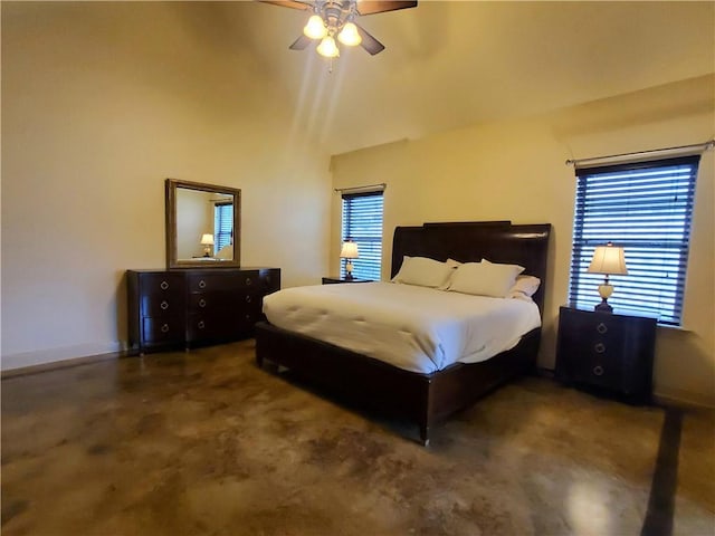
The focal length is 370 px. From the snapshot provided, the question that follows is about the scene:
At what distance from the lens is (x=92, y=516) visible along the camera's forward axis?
5.07 ft

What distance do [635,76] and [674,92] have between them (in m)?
0.32

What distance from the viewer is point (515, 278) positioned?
138 inches

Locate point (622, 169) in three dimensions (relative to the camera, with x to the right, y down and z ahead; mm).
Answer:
(2284, -851, 3148)

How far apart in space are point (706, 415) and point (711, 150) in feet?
6.44

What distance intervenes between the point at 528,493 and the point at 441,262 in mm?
2573

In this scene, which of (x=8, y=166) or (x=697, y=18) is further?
(x=8, y=166)

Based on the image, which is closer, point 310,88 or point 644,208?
point 644,208

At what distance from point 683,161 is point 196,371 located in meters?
4.39

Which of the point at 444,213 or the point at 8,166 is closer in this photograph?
the point at 8,166

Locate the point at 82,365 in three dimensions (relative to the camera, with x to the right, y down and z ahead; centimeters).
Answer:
(-247, 88, 329)

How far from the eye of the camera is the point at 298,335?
9.84 feet

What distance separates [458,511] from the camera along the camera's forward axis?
64.2 inches

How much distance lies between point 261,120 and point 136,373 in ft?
10.7

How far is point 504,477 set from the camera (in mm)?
1881

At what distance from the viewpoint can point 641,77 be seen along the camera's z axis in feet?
9.68

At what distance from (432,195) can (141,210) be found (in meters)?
3.23

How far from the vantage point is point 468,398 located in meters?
2.51

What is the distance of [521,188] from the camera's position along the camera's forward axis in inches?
147

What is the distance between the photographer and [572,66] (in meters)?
3.07

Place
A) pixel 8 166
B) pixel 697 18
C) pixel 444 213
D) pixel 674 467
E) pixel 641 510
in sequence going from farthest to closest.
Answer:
pixel 444 213 > pixel 8 166 > pixel 697 18 > pixel 674 467 > pixel 641 510

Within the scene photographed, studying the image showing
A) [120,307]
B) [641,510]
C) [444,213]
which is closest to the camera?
[641,510]

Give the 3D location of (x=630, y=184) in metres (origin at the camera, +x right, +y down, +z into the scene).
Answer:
(2.34, -0.71, 3.13)
